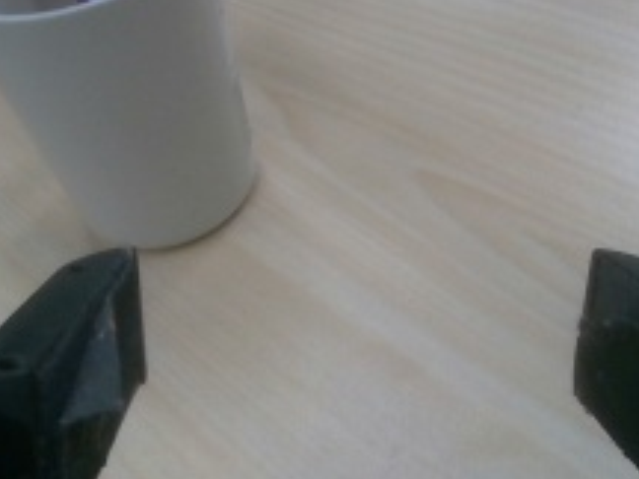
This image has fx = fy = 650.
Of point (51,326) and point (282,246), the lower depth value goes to point (51,326).
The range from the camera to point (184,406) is 190 mm.
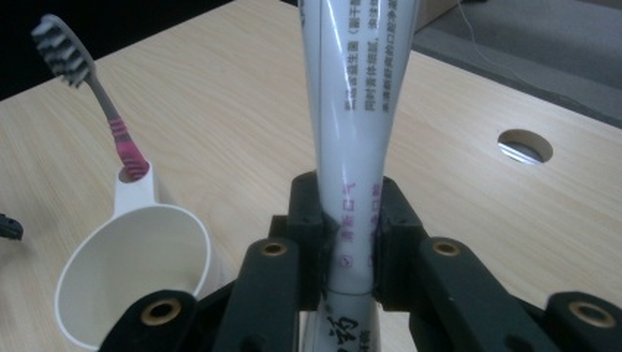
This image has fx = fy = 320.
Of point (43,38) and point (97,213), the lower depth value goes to point (43,38).
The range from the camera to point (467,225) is 268 mm.
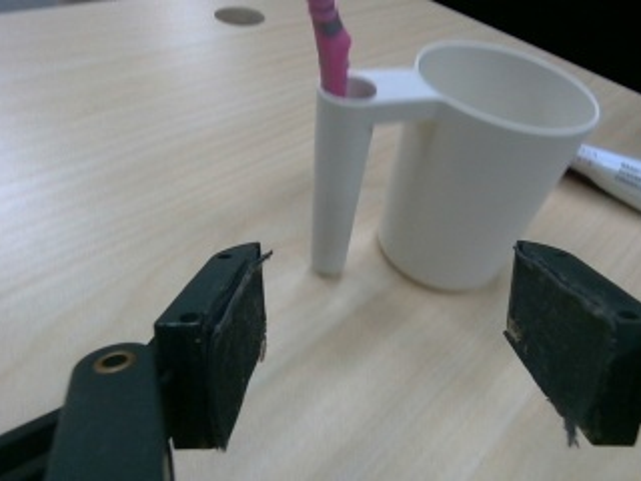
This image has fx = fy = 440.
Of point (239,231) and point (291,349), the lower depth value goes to point (291,349).
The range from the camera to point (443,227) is 189 mm.
